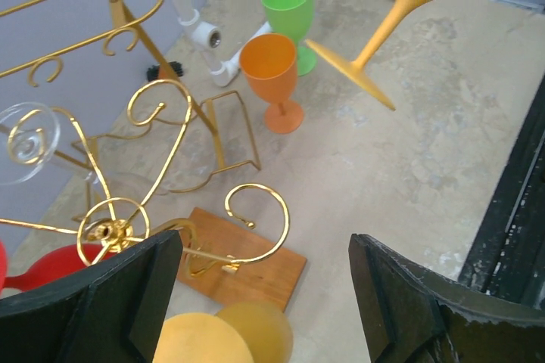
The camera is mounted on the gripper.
Q: What's the distance to the curled hook at 45,60 from the camera position?
A: 30.0 cm
Q: How much further along its pointing direction must the tool tip go to reach the level of the orange cup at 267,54?
A: 40.4 cm
